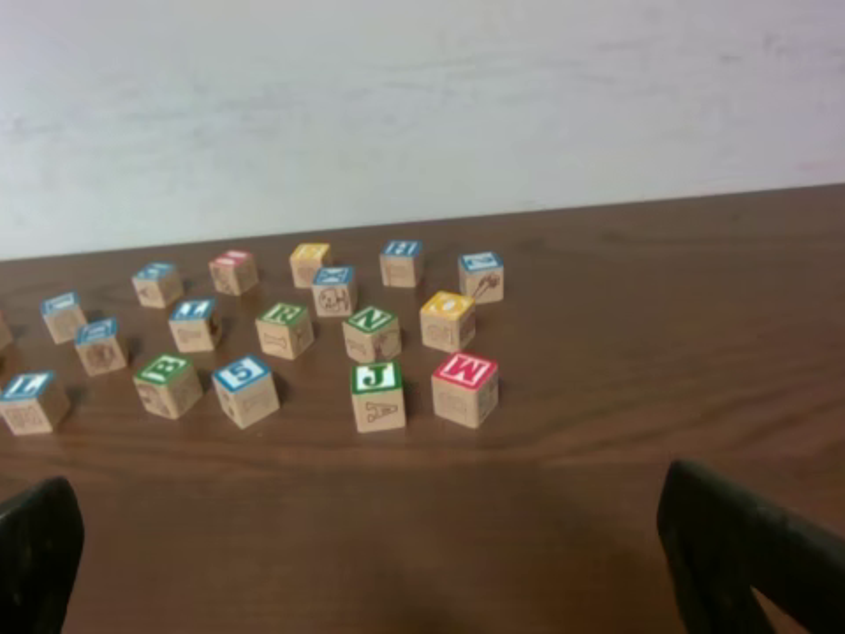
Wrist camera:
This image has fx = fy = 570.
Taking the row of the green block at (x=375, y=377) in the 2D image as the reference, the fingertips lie below it.
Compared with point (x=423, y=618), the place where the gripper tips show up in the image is higher.
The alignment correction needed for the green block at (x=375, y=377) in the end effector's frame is 0.9 cm right and 10.5 cm down.
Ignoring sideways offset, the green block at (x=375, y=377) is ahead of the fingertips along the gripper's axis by 22.3 cm.
